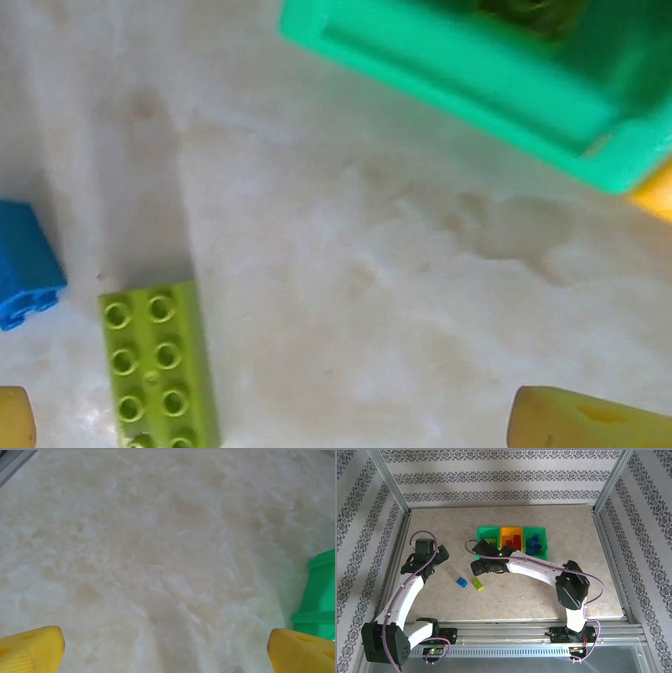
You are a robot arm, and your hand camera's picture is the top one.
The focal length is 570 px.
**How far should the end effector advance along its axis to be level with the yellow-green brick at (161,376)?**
around 8.3 cm

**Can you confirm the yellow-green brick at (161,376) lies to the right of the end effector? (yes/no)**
no

